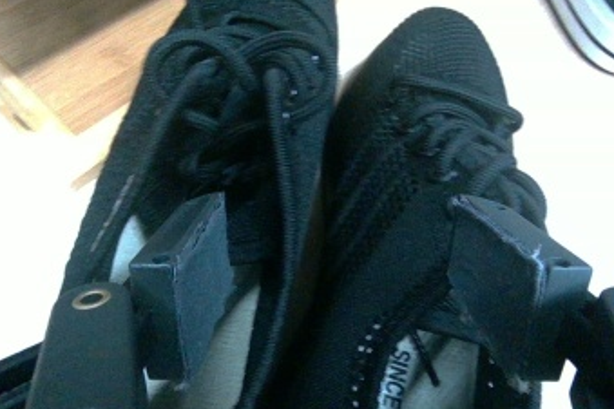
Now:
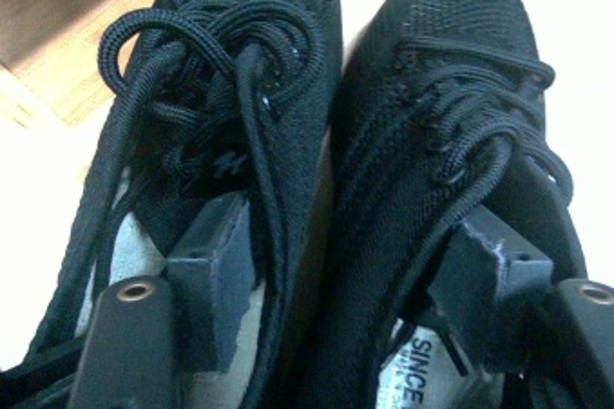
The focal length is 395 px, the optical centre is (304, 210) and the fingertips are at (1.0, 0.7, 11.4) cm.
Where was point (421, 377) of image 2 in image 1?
[400, 385]
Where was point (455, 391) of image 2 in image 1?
[431, 399]
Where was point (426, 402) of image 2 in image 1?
out of view
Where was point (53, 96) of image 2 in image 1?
[59, 104]
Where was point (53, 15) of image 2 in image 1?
[65, 30]
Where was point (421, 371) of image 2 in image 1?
[400, 380]
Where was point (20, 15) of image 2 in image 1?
[33, 26]
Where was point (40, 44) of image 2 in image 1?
[50, 55]
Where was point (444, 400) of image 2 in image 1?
[422, 408]
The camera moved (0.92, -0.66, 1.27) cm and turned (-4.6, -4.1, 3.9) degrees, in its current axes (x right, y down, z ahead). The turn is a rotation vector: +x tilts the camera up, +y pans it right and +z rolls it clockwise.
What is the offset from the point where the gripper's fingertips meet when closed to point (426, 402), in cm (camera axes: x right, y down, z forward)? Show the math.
Same point in image 1: out of view, so can't triangulate
Estimated depth ≈ 15.0 cm
Right of the camera = (x - centre x) * depth / focal length = (426 - 304) * 15.0 / 395 = 4.6 cm
Down from the camera = (y - centre y) * depth / focal length = (402 - 210) * 15.0 / 395 = 7.3 cm
Offset = (right, down, depth) - fingertips = (4.6, 7.3, 15.0) - (1.0, 0.7, 11.4) = (3.6, 6.6, 3.6) cm
Between the fingers? no
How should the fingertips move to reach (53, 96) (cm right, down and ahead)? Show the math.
Same point in image 1: (59, 104)
Lens distortion: small
With the camera's turn undone = (59, 104) rotated by (4.6, 4.1, -3.9) degrees = (84, 90)
Shift in x = 84 - 53 = 31 px
Pixels from centre = 84 - 304 = -220 px
Depth = (focal length * move right - pixels from centre * move ahead) / shift = (395 * 0.92 - (-220) * 1.27) / 31 = (363.4 - (-279.4)) / 31 = 642.8 / 31 = 20.7 cm
Right of the camera = (x - centre x) * depth / focal length = (53 - 304) * 20.7 / 395 = -13.2 cm
Down from the camera = (y - centre y) * depth / focal length = (96 - 210) * 20.7 / 395 = -6.0 cm
Offset = (right, down, depth) - fingertips = (-13.2, -6.0, 20.7) - (1.0, 0.7, 11.4) = (-14.2, -6.7, 9.3) cm
Between the fingers? no
